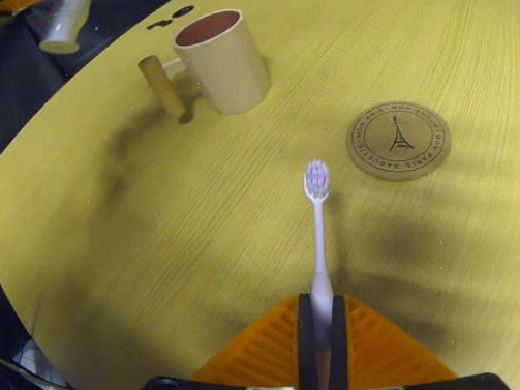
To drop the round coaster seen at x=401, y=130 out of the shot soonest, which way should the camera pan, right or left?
left
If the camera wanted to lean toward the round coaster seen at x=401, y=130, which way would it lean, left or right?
right
